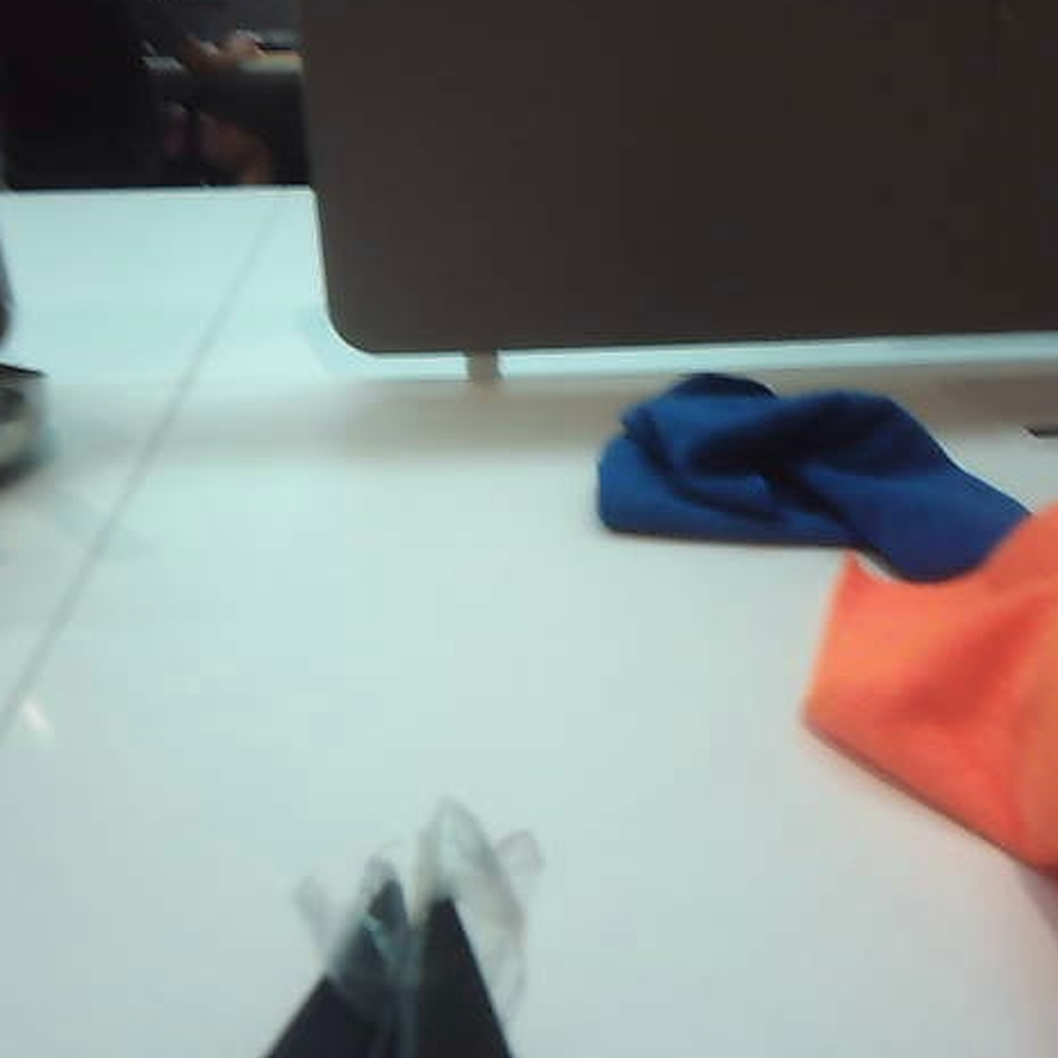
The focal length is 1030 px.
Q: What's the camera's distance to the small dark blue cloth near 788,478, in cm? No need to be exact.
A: 51 centimeters
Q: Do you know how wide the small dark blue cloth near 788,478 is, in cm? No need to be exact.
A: 8 centimeters
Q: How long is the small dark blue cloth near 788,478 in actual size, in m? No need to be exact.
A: 0.20 meters
